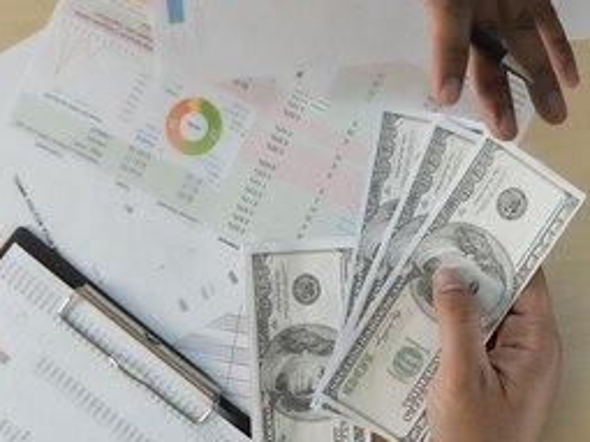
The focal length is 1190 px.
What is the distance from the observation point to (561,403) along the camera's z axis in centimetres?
85

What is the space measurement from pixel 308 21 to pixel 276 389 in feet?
0.85

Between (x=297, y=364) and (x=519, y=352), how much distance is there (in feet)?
0.51

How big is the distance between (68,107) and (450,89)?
28 cm

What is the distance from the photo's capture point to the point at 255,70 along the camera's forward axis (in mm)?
843

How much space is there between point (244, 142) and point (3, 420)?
256mm

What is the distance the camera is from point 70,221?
855 mm

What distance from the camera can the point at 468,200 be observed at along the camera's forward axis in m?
0.82

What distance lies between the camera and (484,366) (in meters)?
0.80

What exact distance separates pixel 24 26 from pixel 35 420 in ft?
0.91

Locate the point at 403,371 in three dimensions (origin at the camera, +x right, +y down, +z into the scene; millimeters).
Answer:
(75, 103, 827)

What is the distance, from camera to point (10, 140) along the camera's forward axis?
33.7 inches

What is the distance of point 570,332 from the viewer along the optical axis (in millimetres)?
848

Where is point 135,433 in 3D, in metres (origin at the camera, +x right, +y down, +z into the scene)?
(-0.11, 0.15, 0.85)

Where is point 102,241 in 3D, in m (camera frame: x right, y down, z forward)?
(-0.14, 0.01, 0.86)

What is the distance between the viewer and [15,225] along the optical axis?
0.86 metres

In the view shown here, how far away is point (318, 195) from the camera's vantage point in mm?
848

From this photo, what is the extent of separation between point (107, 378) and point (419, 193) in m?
0.25
